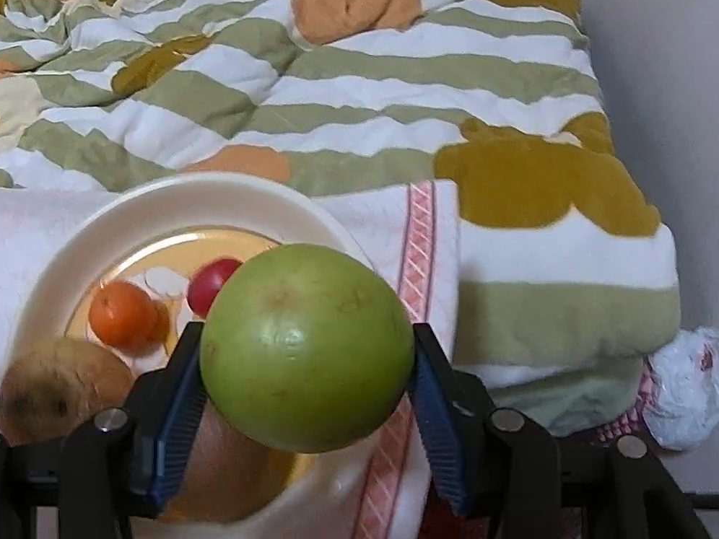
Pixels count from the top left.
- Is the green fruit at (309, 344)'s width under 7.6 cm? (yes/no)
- Yes.
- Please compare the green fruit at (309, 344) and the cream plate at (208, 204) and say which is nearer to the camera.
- The green fruit.
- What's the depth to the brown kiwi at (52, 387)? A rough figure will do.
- Around 15 cm.
